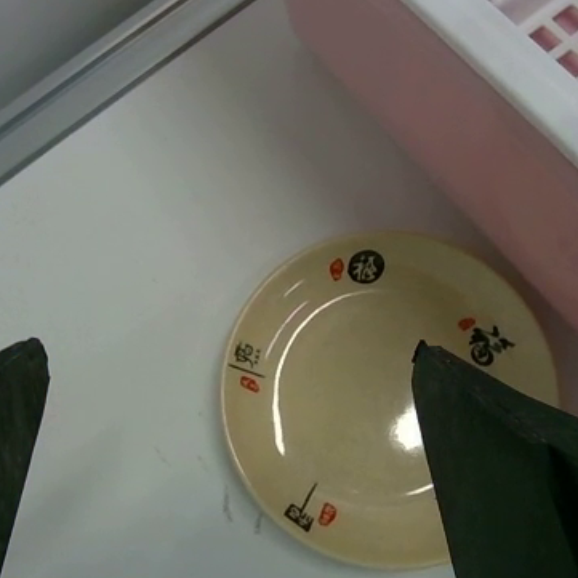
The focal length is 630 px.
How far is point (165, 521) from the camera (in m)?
0.29
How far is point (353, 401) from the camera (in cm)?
29.4
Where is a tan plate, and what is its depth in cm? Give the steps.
Position in the image: (364, 380)
Edges: (282, 527), (468, 255)
Apparent size = √((468 − 282)² + (527 − 255)²) = 330 px
True size ≈ 14.9 cm
Distance = focal length × true size ÷ apparent size = 630 × 14.9 ÷ 330 = 28.4 cm
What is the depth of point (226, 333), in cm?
31.3
